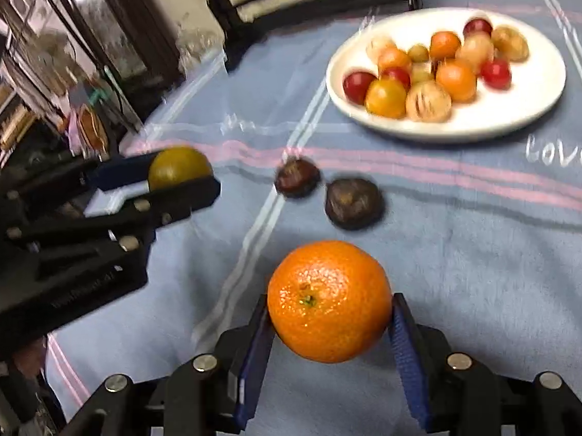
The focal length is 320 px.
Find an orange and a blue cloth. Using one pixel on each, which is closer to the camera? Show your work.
Orange: pixel (327, 294), depth ≈ 9.9 cm
Blue cloth: pixel (502, 240), depth ≈ 19.6 cm
Comparison: 9.9 < 19.6
Closer: orange
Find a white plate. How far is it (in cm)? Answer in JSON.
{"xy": [490, 113], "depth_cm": 25.3}
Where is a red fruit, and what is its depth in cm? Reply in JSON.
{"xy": [356, 82], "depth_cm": 28.3}
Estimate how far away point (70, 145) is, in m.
1.56
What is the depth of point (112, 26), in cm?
110.4
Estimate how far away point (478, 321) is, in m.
0.18
